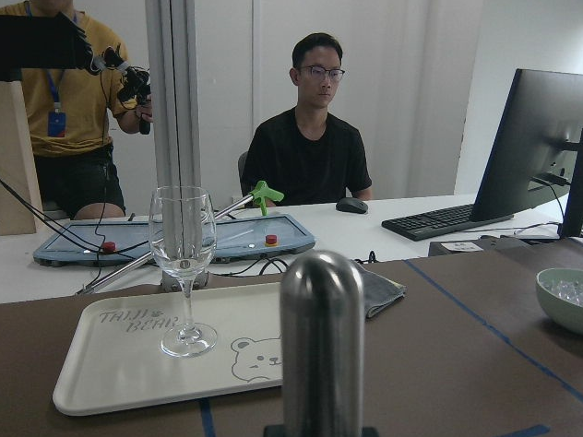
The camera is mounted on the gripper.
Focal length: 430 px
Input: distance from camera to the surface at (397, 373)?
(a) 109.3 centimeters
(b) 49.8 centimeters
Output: b
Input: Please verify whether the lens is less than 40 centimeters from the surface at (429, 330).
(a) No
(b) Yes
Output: a
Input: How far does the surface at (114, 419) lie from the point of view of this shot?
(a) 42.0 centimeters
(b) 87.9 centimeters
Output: a
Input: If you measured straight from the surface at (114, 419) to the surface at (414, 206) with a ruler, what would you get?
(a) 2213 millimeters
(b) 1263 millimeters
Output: b
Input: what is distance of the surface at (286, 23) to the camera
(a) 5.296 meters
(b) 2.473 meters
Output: b
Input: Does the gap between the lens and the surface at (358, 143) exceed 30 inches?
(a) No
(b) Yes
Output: b
